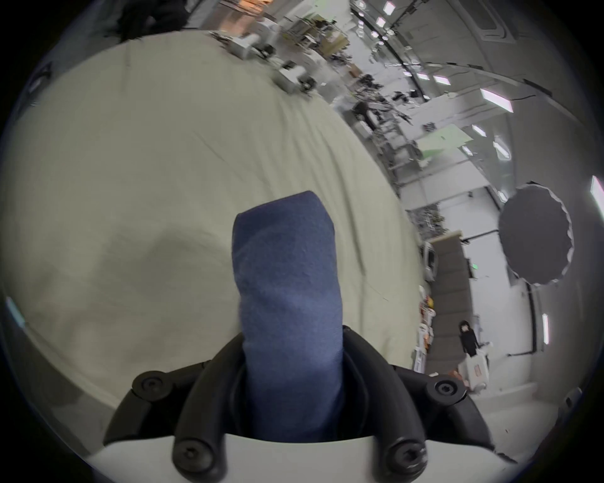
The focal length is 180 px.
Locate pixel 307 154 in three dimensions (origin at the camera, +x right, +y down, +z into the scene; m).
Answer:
(0.014, -0.220, 0.414)

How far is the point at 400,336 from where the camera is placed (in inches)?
22.22

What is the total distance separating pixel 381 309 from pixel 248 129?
58.1cm

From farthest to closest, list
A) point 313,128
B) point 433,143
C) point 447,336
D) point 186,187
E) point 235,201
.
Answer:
point 433,143 > point 447,336 > point 313,128 > point 235,201 > point 186,187

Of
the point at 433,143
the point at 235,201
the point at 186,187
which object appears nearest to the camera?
the point at 186,187

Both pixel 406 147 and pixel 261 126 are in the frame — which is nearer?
pixel 261 126

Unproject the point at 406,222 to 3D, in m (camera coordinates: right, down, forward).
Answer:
(0.683, -0.133, 1.041)

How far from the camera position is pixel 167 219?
17.2 cm

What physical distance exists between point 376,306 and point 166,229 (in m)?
0.508

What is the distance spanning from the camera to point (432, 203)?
242.3 cm

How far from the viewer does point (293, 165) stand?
0.362 meters

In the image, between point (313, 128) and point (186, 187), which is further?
point (313, 128)

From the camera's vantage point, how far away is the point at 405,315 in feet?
2.096

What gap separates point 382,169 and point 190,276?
3.611 m

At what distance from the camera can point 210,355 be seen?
16.5 cm

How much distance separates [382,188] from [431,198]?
8.192ft

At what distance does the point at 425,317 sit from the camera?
912mm

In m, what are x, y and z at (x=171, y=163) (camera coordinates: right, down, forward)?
(-0.177, -0.107, 0.185)

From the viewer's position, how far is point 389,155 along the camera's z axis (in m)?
4.090

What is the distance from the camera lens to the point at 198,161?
21.5cm

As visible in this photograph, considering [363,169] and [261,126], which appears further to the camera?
[363,169]

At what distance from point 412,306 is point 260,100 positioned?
1014 mm

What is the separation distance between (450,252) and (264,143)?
151.5 centimetres
